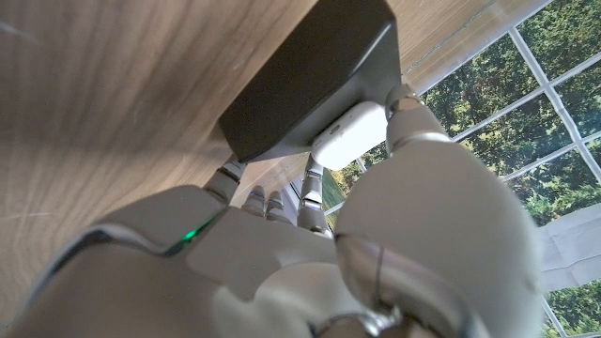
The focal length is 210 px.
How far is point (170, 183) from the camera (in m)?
0.172
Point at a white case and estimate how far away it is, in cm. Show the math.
Location: (349, 134)
Edge pixels: (339, 119), (362, 153)
Size in the image = sqrt((362 - 339)^2 + (153 - 119)^2) = 41 px
Real size: about 2.9 cm
Distance from the camera = focal length * real size / size in the image = 210 * 2.9 / 41 = 14.9 cm
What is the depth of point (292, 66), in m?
0.103
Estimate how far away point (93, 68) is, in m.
0.065
